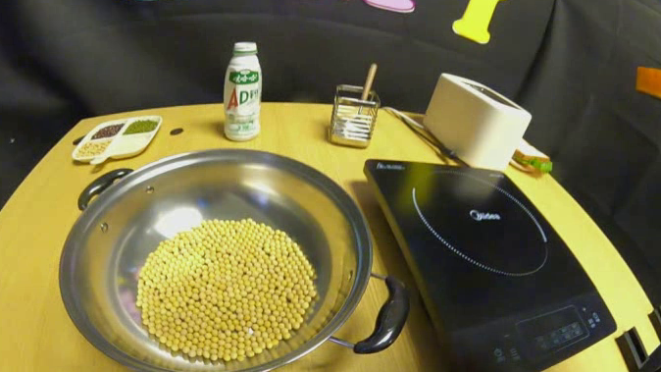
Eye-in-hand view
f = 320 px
Q: Straight-line distance, the spot at [569, 314] to the spot at [338, 105]? In centimetres, please. Reply in plain English.
A: Straight line: 51.4 cm.
Q: Straight-line distance, the spot at [261, 291] to the spot at [476, 143]? In centimetres, please. Reply in plain English.
A: Straight line: 48.9 cm.
Q: Straight-line distance, the spot at [223, 187] to the spot at [317, 28]? In centimetres, please. Reply in plain English.
A: Straight line: 60.3 cm.
Q: What depth does the camera see the spot at [317, 28] at? In centimetres, please. Reply in plain English.
A: It's roughly 71.8 cm from the lens.
Q: Let me know the depth of the spot at [476, 143]. In centimetres, please. Reply in plain English.
A: It's 55.2 cm away.
Q: Say whether the spot at [338, 105] is located less than 23 cm from the camera that shot this.
A: No
Q: Tell me which of the spot at [261, 291] and the spot at [223, 187] is more distant from the lens. Reply in plain English.
A: That would be the spot at [223, 187].
Q: Distance of the spot at [569, 314] from the lens? In centimetres, please. Reply in plain English.
A: It's 24.9 cm away.
